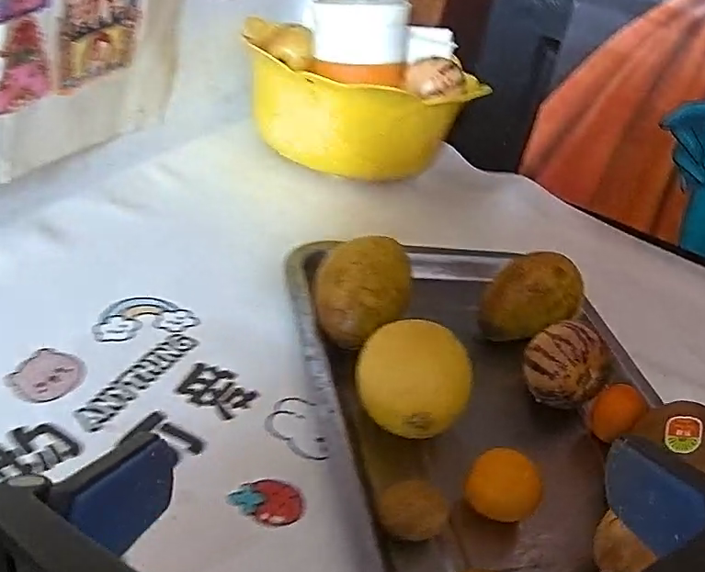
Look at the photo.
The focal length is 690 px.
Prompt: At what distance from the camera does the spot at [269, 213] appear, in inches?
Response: About 19.8 inches.

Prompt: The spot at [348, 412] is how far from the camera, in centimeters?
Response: About 33.9 centimeters.

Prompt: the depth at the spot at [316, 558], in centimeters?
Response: About 26.2 centimeters.

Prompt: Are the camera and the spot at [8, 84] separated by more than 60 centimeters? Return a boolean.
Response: False

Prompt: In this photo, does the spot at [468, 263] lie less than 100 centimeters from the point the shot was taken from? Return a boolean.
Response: True

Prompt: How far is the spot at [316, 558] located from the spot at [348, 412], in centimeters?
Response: About 9.1 centimeters.

